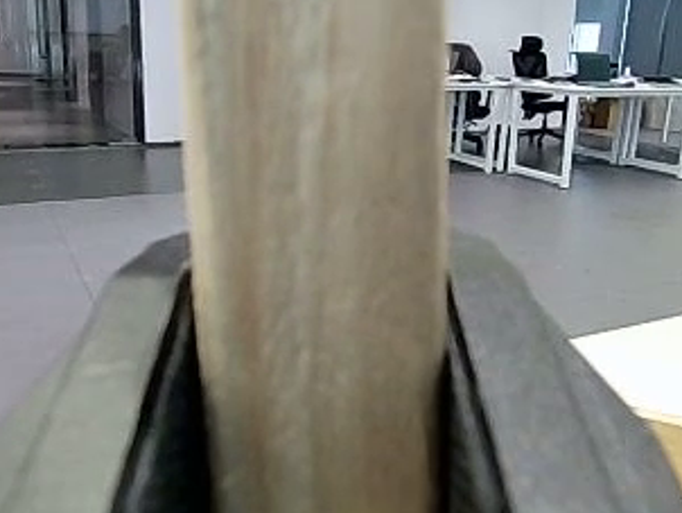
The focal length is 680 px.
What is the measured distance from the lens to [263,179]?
0.060 meters

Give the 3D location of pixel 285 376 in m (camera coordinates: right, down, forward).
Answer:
(-0.005, 0.011, 0.064)

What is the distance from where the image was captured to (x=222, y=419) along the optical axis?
6.7 centimetres

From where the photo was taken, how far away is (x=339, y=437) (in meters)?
0.066

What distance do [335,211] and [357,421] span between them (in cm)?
2.1

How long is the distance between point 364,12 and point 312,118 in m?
0.010

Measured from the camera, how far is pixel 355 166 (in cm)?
6.0

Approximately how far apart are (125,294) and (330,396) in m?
0.024

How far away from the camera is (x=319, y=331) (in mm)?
63

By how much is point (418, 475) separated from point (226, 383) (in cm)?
2.1

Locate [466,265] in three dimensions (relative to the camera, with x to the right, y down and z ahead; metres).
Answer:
(0.014, 0.001, 0.073)

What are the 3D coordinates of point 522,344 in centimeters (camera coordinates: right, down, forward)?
(1.7, 0.8, 6.5)

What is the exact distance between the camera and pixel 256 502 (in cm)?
6.9

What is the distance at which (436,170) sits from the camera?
0.205ft

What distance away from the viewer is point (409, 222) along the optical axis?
62 millimetres

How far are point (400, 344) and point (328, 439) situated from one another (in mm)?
12

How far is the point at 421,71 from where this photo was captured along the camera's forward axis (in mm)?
60
